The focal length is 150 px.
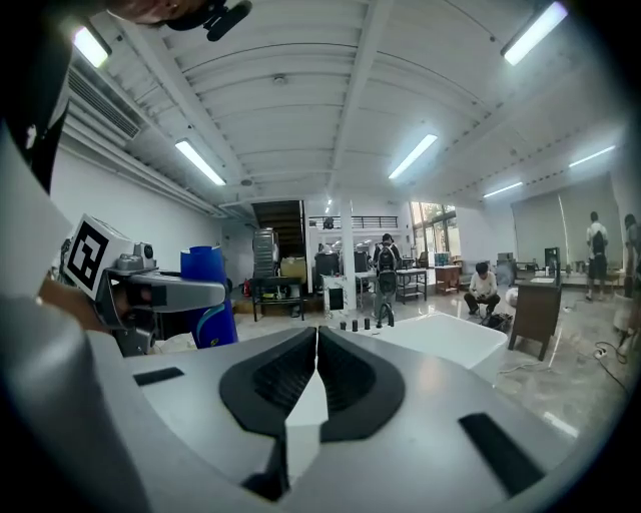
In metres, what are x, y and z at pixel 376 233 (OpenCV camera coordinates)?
(1.905, -0.691, 5.042)

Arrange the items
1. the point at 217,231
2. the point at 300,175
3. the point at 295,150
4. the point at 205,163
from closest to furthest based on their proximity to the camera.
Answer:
the point at 205,163, the point at 295,150, the point at 300,175, the point at 217,231

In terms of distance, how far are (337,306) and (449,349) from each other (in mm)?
2226

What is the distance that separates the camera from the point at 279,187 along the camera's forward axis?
334.9 centimetres

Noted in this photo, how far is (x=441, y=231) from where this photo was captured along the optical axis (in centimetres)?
448.2

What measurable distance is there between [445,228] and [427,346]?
5.288m

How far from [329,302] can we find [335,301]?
0.117 meters

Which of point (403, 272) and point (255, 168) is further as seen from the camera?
point (403, 272)

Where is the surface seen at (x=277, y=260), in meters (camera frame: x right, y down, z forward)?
(-1.108, 0.157, 3.810)

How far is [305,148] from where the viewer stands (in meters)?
2.137

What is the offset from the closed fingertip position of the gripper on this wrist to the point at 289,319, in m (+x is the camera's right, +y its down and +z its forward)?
(-0.616, 1.258, 2.766)

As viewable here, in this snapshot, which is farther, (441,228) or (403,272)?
(441,228)

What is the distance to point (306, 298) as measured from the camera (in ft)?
10.899

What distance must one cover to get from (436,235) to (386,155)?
3879 mm

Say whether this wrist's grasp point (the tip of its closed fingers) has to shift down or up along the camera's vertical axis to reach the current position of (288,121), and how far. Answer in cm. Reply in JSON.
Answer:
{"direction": "up", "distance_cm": 175.2}

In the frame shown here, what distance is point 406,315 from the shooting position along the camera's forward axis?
2608mm

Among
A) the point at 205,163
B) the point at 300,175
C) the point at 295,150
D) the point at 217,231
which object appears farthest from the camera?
the point at 217,231

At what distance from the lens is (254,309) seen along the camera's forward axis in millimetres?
2761

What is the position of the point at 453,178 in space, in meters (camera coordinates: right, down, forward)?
(3.062, -1.740, 2.630)

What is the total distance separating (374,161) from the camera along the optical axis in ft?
8.203

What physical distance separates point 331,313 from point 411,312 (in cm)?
164.3

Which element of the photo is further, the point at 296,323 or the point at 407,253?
the point at 407,253

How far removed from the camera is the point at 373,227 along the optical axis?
198.46 inches

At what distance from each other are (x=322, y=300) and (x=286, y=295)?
2.858 ft

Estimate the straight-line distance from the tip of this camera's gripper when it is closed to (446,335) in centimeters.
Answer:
131.5

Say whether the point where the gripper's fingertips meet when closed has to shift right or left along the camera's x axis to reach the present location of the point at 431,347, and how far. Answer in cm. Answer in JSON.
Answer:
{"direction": "right", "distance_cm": 74.9}

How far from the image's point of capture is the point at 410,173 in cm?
279.4
